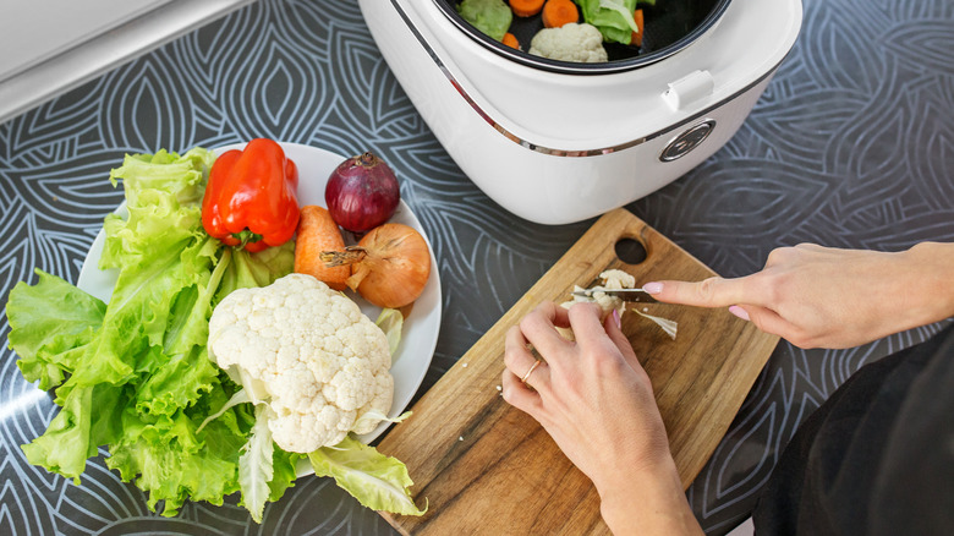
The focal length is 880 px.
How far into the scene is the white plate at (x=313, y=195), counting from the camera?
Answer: About 700 mm
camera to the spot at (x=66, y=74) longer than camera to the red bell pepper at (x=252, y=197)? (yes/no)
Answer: Yes
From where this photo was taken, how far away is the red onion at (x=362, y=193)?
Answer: About 652 mm
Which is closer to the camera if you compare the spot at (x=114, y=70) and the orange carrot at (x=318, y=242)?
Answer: The orange carrot at (x=318, y=242)
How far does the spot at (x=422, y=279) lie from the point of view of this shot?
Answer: About 654 mm
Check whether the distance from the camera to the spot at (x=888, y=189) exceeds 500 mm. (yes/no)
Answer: Yes
